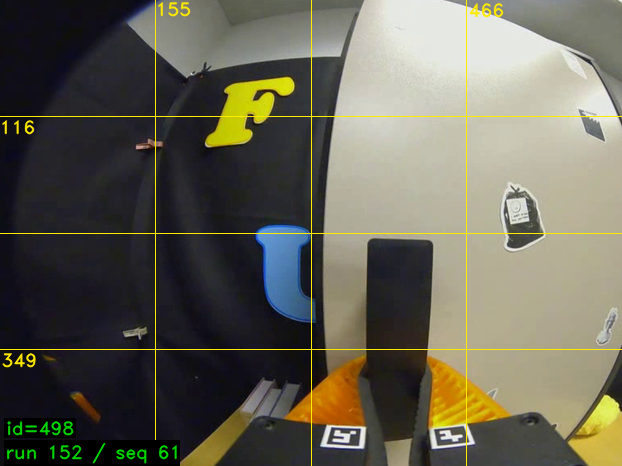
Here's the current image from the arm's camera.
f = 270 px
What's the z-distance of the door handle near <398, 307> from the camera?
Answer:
Around 11.6 cm.
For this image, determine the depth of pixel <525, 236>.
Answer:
Roughly 14.2 cm.
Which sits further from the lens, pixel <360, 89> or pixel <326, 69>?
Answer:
Farther: pixel <326, 69>
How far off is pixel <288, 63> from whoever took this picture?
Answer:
Its depth is about 74.9 cm.
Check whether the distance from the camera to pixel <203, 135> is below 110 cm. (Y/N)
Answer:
Y
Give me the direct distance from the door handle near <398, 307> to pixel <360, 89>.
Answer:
Just about 18.8 cm.
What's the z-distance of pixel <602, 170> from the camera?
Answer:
Around 11.9 cm.
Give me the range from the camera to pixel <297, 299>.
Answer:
Depth: 70.3 cm.
